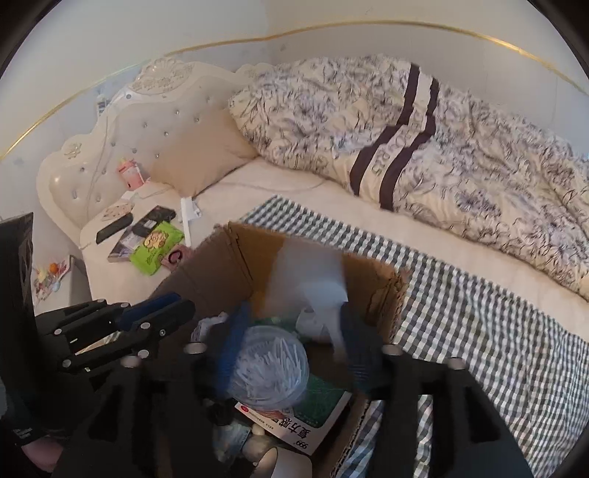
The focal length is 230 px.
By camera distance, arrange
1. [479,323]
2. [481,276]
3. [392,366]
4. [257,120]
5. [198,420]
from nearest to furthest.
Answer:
1. [198,420]
2. [392,366]
3. [479,323]
4. [481,276]
5. [257,120]

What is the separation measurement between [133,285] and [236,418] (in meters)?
0.384

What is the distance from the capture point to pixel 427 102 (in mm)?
559

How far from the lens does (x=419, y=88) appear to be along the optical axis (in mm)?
547

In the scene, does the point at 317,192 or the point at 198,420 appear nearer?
the point at 198,420

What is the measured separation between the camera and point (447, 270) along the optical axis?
33.4cm

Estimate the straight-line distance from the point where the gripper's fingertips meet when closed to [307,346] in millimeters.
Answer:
188

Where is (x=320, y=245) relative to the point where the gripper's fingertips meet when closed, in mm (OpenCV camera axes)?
(25, -38, 97)

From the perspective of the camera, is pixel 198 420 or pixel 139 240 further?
pixel 139 240

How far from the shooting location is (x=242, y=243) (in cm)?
28.9

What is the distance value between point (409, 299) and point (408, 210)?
22.6cm

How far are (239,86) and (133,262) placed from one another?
115.4 cm

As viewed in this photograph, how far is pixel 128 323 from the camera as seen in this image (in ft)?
0.400

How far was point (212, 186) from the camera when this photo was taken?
0.688 meters

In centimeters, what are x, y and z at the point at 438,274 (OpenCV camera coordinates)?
(25.4, 4.9, 33.9)

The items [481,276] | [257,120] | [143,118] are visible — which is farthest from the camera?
[143,118]

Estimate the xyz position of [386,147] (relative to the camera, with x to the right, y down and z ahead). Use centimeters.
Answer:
(24.8, -26.9, 53.5)

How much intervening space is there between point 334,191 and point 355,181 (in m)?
0.068

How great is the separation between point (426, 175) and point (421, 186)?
0.048 metres

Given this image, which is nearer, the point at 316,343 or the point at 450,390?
the point at 450,390

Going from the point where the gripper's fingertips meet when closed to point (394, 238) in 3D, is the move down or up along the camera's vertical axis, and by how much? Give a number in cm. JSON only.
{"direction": "up", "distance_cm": 5.3}

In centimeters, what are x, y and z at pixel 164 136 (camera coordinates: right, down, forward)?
(-62.1, -53.1, 86.7)

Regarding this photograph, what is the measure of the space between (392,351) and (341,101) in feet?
2.632

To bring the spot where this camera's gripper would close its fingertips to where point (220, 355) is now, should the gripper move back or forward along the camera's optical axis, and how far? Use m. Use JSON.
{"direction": "back", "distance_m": 0.052}

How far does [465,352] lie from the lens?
23.7 cm

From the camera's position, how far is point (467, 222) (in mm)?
370

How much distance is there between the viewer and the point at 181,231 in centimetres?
51.8
